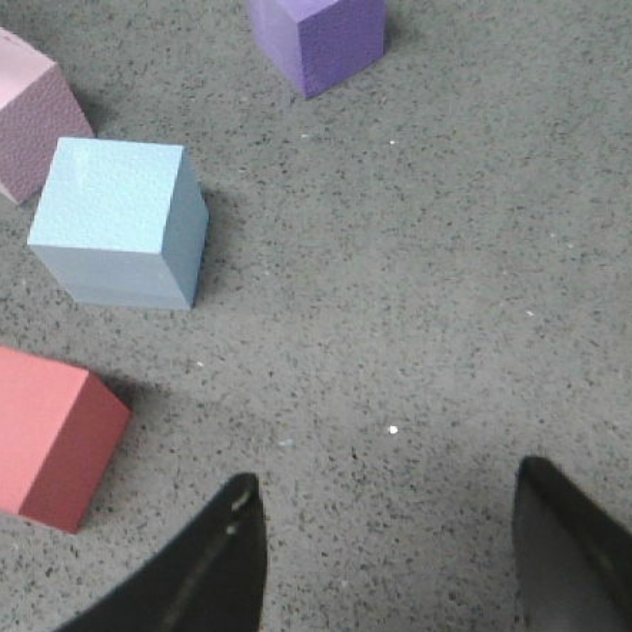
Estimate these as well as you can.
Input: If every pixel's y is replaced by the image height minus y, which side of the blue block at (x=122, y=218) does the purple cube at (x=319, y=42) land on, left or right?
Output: Right.
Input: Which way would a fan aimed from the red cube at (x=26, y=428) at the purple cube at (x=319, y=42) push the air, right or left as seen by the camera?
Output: Right.
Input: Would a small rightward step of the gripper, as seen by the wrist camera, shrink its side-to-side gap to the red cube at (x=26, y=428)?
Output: No.
